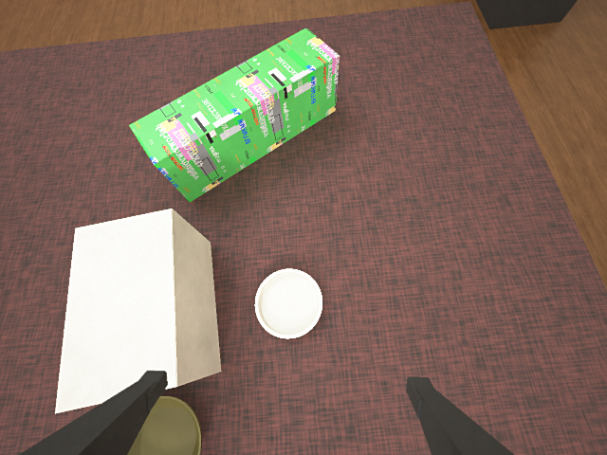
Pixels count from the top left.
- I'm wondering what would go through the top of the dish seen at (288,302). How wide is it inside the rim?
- 67 mm
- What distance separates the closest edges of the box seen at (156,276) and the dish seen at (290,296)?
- 46 mm
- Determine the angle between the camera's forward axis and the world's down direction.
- 22°
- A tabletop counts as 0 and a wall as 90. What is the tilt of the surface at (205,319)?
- 90°
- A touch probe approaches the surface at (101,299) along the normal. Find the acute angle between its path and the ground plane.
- 90°
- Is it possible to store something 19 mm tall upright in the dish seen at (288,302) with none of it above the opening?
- No
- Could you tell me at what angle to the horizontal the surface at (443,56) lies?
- 0°
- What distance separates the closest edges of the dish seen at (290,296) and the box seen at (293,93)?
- 148 mm
